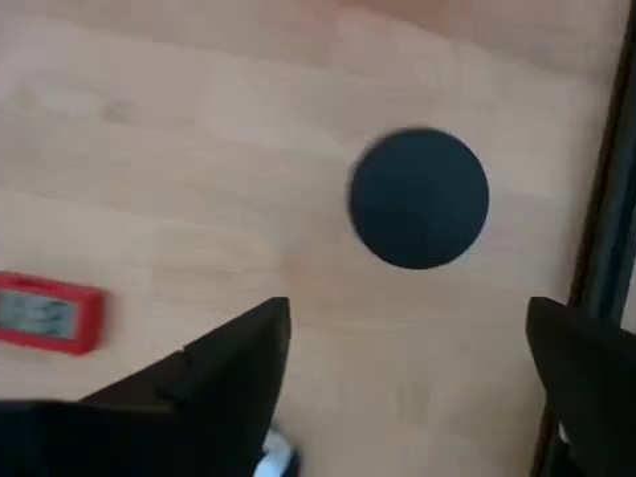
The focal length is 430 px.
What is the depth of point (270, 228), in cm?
23.4
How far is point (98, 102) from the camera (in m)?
0.230
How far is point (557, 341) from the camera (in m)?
0.091
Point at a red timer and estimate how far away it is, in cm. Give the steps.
Position in the image: (36, 312)
Opposite edges: (30, 346), (43, 279)
Span in pixels = √((43 − 30)² + (346 − 279)²) = 68 px
Physical span ≈ 3.6 cm
Distance = focal length × physical span / span in pixels = 430 × 3.6 / 68 = 22.8 cm
